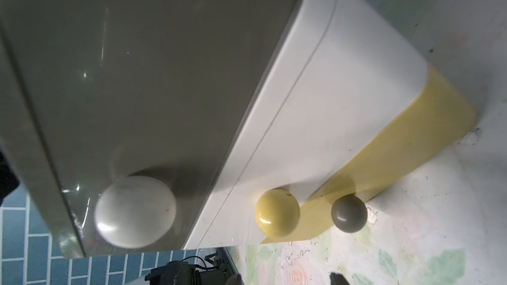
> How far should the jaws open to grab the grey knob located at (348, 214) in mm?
28
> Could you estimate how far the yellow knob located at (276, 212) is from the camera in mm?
119
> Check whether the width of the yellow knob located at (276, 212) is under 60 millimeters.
yes
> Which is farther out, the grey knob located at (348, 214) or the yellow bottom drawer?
grey knob
